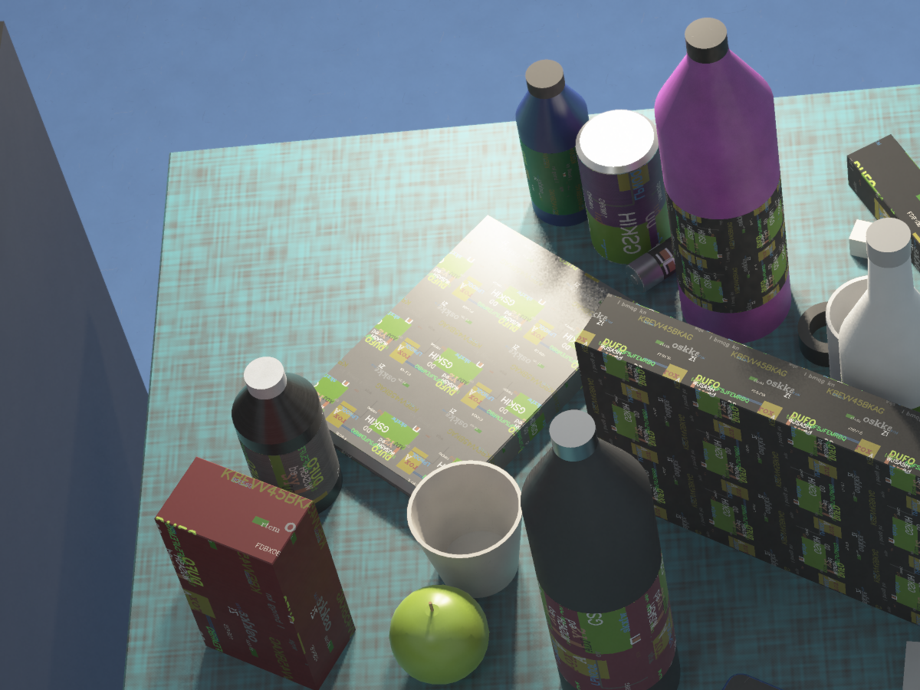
Tell me the distance from the viewpoint to point (567, 302). Answer in centimetres.
=> 234 cm
What's the depth of point (857, 261) in this frame (centimetres)?
=> 235 cm
Is point (401, 580) in excess of 300 cm from the lens?
=> No
